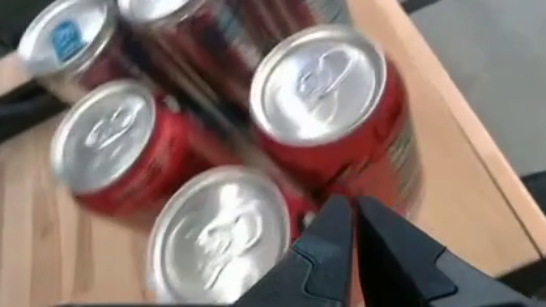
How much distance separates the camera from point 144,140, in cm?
18.4 cm
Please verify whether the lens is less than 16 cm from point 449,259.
yes
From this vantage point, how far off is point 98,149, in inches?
7.6 in
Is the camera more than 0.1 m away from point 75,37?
yes
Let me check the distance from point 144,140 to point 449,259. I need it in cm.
14.4 cm
